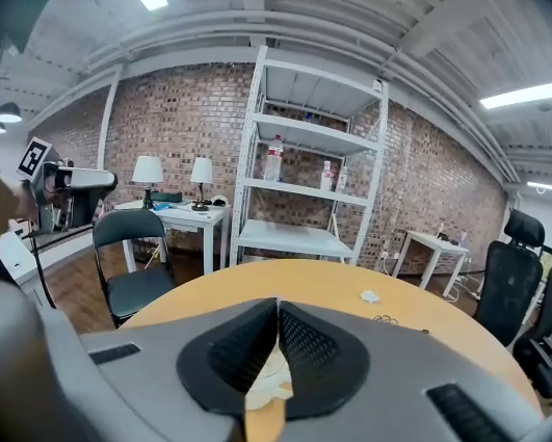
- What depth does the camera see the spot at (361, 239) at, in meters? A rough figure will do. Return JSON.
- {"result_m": 1.10}
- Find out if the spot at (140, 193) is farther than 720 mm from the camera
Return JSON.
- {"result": true}
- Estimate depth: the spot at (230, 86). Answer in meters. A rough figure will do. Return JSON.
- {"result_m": 1.33}
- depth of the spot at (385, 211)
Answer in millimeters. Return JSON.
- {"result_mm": 1636}
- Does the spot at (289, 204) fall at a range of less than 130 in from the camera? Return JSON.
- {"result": true}
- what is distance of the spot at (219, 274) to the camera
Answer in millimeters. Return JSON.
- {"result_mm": 437}
